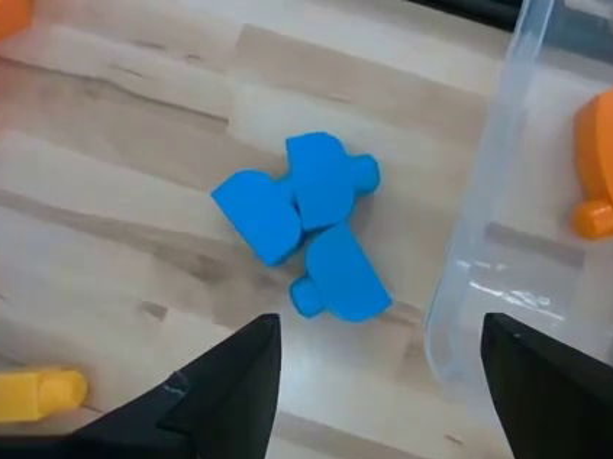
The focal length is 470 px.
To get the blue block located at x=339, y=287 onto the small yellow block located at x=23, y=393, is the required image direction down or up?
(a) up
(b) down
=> (b)
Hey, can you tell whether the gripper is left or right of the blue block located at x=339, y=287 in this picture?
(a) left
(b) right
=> (b)
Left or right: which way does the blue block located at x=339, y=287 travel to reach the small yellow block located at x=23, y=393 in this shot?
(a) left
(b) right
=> (a)
